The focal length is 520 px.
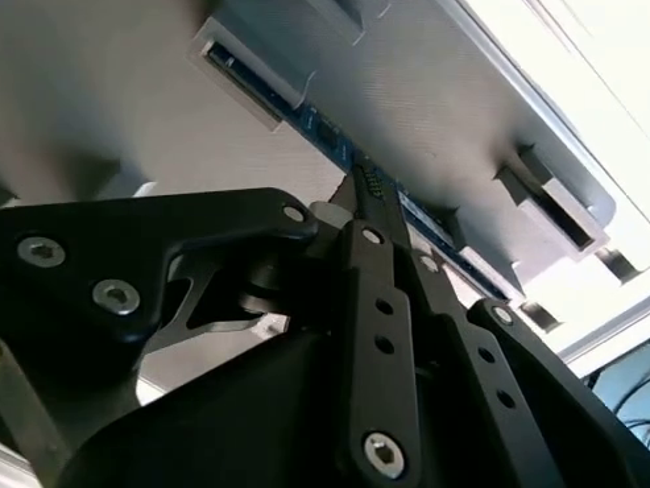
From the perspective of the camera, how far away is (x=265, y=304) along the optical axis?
0.372 feet

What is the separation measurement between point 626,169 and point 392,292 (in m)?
0.141

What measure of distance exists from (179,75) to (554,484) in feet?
0.525

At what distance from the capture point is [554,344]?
242 mm

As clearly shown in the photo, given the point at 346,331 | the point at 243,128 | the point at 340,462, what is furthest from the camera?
the point at 243,128

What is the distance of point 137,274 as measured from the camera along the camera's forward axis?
8.2cm

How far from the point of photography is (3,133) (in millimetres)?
191

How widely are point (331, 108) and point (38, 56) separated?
0.101 metres

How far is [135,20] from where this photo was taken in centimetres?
16.7

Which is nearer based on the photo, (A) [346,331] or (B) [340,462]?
(B) [340,462]

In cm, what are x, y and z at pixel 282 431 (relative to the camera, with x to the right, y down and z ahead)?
(-0.6, 2.5, 7.1)

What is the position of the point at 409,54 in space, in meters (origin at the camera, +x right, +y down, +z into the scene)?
(0.028, -0.062, 0.170)

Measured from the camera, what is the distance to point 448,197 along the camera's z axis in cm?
19.7

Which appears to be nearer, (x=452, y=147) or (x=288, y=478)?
(x=288, y=478)

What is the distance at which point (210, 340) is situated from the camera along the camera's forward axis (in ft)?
0.804

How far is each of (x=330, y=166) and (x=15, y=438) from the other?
0.449 ft

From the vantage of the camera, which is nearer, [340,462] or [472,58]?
[340,462]

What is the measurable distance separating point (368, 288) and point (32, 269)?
0.183 ft

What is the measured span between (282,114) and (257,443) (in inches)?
4.23

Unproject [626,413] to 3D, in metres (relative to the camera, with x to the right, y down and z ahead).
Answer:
(0.736, 0.413, 1.264)

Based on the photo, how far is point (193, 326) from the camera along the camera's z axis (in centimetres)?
10.7

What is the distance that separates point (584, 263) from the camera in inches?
8.55

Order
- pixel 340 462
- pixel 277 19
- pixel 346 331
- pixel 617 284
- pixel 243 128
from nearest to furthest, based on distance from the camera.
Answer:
pixel 340 462
pixel 346 331
pixel 277 19
pixel 243 128
pixel 617 284
